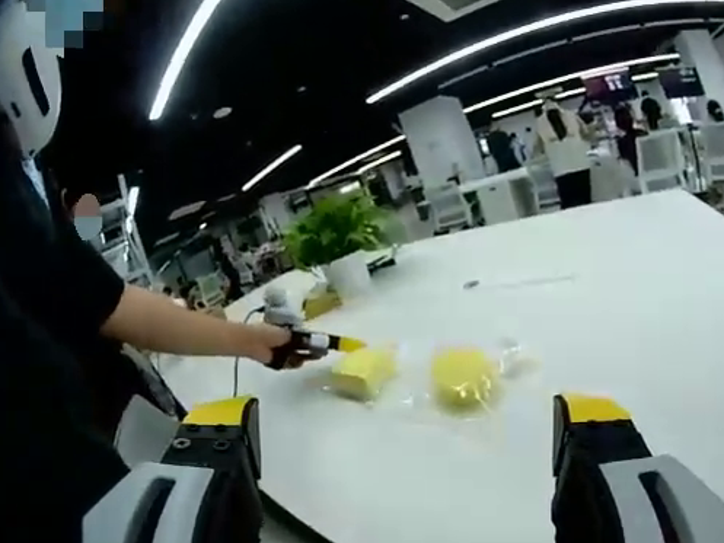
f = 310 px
> Work out how far the surface at column 509, row 213 is from the surface at column 271, row 367. Measure in m.
In the real scene, the surface at column 509, row 213 and the surface at column 271, row 367 are separated by 3.06 metres, point to point.
> Checking: how far is the surface at column 271, row 367 from my camera right now (m)?
The distance from the camera to the surface at column 271, row 367 comes out to 0.52 metres.
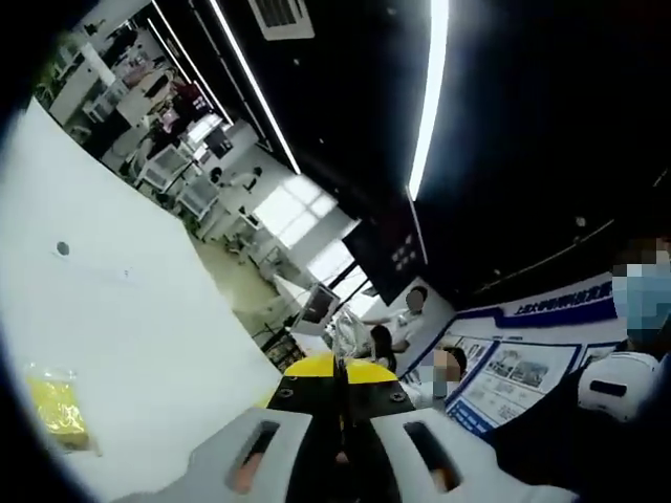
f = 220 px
> Work out how far the surface at column 382, row 131 is from the surface at column 389, row 122. Measure in m.
In the real scene, the surface at column 382, row 131 and the surface at column 389, row 122 are separated by 0.24 metres, point to point.
> Checking: how far is the surface at column 311, row 271 from my camera right now (m)?
The distance from the camera to the surface at column 311, row 271 comes out to 4.96 metres.
